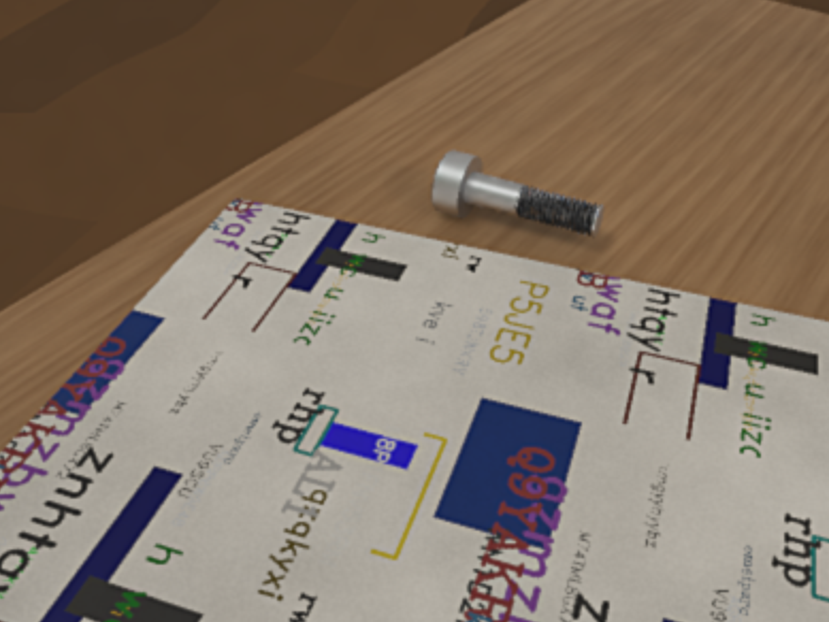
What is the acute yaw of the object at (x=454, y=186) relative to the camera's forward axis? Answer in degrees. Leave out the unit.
63
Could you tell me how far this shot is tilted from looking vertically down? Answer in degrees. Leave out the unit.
48
